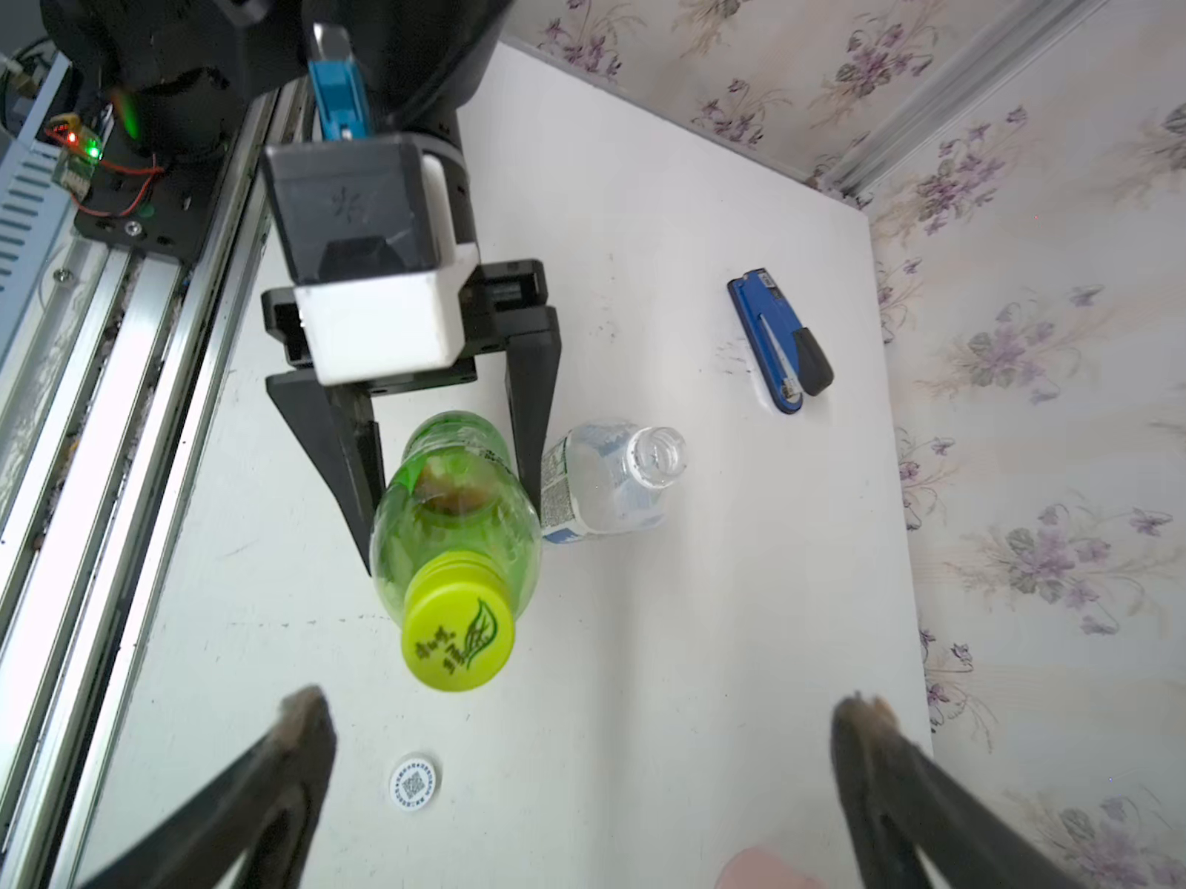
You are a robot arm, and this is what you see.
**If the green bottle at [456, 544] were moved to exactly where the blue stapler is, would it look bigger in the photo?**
no

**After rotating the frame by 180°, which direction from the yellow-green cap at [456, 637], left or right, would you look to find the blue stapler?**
left

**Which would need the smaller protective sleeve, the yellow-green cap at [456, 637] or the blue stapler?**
the yellow-green cap

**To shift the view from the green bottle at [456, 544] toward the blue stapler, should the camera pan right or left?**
right

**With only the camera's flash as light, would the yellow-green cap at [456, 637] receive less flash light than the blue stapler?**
no

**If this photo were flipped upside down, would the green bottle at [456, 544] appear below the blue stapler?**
no

